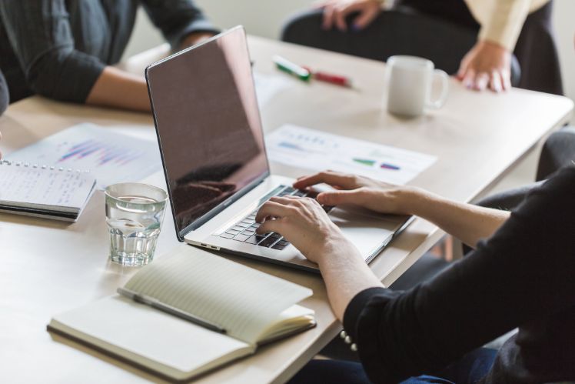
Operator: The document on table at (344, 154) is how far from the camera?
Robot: About 184.6 cm.
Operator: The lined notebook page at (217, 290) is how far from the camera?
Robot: About 133.2 cm.
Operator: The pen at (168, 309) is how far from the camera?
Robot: About 131.7 cm.
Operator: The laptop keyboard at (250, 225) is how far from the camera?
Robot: About 153.3 cm.
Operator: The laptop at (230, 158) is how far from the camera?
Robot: About 160.7 cm.
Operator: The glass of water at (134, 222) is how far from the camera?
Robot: About 141.8 cm.
